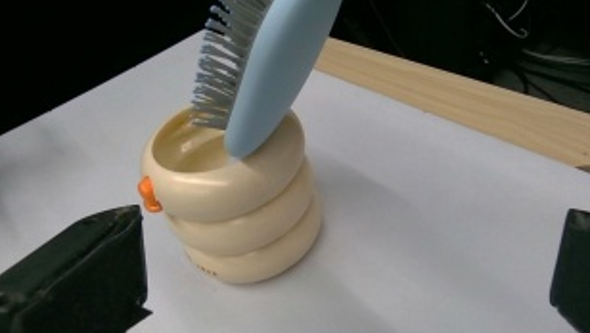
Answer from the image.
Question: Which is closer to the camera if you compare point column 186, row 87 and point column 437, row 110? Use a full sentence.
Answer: Of point column 186, row 87 and point column 437, row 110, the camera is closer to point column 437, row 110.

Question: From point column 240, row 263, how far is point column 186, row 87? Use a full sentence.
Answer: Point column 240, row 263 and point column 186, row 87 are 32.1 cm apart.

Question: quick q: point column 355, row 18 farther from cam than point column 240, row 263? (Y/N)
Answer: Y

